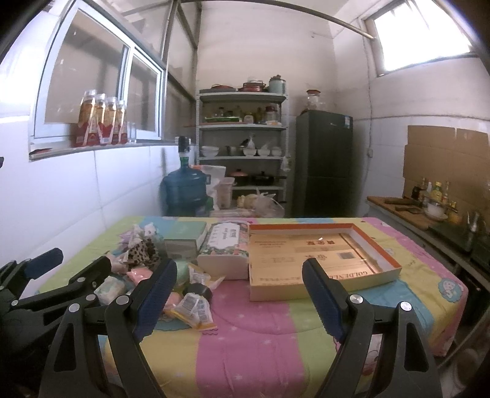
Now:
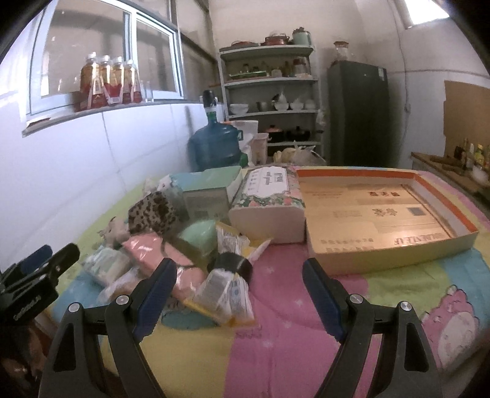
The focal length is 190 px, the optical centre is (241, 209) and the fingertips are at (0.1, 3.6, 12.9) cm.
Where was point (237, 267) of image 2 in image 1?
[203, 292]
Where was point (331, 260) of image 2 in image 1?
[264, 291]
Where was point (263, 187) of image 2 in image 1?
[221, 240]
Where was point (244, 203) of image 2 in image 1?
[207, 251]
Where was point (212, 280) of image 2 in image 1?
[187, 299]
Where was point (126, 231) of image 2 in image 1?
[119, 263]
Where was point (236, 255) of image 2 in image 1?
[202, 284]
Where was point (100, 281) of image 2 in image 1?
[102, 299]
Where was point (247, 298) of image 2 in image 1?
[209, 311]
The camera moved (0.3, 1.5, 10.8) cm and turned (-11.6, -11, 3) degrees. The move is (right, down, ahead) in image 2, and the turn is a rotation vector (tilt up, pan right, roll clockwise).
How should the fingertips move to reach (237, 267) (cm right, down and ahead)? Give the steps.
Match in image 1: (203, 292)
Lens distortion: too large to triangulate
Estimated depth ≈ 16.3 cm
Right of the camera = (x − centre x) × depth ÷ focal length = (237 − 241) × 16.3 ÷ 190 = -0.3 cm
Down from the camera = (y − centre y) × depth ÷ focal length = (267 − 209) × 16.3 ÷ 190 = 5.0 cm
From the fingertips = (right, down, depth) − fingertips = (-0.3, 5.0, 16.3) − (0.1, 3.6, 12.9) = (-0.4, 1.4, 3.4) cm
Is that point where the fingertips would close? no
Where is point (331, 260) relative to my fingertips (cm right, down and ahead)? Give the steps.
Match in image 1: (264, 291)
Lens distortion: too large to triangulate
Estimated depth ≈ 15.7 cm
Right of the camera ≈ 8.4 cm
Down from the camera ≈ 4.8 cm
From the fingertips = (right, down, depth) − fingertips = (8.4, 4.8, 15.7) − (0.1, 3.6, 12.9) = (8.3, 1.2, 2.8) cm
Is that point where the fingertips would close? no
